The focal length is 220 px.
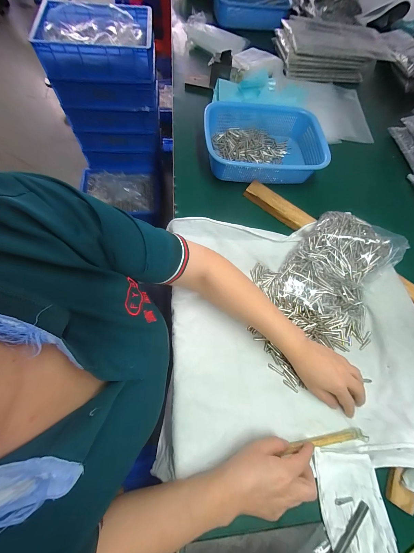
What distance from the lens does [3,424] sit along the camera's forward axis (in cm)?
14.7

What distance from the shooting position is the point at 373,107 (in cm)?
102.8

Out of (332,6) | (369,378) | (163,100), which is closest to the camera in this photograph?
(369,378)

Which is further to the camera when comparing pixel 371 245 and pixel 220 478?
pixel 371 245

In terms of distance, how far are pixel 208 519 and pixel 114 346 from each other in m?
0.25

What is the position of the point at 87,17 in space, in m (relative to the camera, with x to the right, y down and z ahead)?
(-0.470, -1.008, 0.835)

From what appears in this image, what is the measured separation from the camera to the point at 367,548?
0.32 meters

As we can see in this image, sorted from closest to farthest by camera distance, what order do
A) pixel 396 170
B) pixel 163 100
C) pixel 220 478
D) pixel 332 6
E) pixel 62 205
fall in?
1. pixel 62 205
2. pixel 220 478
3. pixel 396 170
4. pixel 332 6
5. pixel 163 100

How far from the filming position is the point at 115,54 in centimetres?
77.2

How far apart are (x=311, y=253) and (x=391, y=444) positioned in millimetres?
328

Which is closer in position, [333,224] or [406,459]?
[406,459]

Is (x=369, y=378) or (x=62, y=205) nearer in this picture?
(x=62, y=205)

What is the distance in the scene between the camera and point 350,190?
2.238 feet

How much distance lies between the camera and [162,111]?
1.53 metres

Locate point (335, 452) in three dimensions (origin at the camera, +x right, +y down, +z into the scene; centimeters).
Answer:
(19.6, 26.9, 35.2)

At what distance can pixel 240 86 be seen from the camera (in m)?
0.64

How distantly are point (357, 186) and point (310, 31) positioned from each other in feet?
1.74

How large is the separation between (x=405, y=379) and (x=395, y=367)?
21 mm

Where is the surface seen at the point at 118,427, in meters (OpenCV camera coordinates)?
(-0.096, 0.162, 0.238)

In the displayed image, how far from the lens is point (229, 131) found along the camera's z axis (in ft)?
1.91

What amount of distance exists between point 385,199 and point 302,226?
367 mm

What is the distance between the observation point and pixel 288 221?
513 millimetres

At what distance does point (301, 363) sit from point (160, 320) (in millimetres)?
234
